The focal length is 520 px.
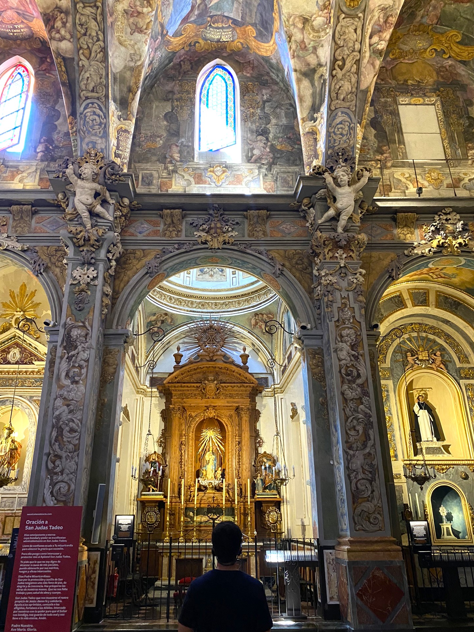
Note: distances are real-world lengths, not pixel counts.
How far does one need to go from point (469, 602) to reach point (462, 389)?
515 cm

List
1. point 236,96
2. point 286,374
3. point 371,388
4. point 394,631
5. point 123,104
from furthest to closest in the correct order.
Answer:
point 286,374 > point 236,96 > point 123,104 > point 371,388 > point 394,631

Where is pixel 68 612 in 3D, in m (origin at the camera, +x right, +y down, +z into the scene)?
(-1.74, 3.06, 5.42)

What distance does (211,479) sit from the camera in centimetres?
1531

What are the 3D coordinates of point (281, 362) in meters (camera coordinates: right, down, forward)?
(1.37, 1.42, 16.18)

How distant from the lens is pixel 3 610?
6934mm

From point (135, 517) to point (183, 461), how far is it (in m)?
2.02

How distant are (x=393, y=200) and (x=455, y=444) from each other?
6.27 m

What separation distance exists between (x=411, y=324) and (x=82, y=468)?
30.0 ft

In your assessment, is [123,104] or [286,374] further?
[286,374]

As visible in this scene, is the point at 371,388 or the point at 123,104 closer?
the point at 371,388

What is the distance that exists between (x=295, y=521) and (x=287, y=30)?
11900 mm

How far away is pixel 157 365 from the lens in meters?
17.1

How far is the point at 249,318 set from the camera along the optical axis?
55.0ft

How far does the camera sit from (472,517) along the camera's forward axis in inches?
465

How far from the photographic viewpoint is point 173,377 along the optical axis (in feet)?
53.2

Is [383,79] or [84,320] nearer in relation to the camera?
[84,320]

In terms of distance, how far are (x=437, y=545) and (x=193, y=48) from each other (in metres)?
12.3

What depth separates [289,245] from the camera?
10.0m

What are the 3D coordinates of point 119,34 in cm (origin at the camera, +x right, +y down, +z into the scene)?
(-215, -518, 949)

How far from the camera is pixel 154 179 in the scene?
10.7 m

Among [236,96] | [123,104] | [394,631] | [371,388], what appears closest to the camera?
[394,631]

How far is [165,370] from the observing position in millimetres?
17057
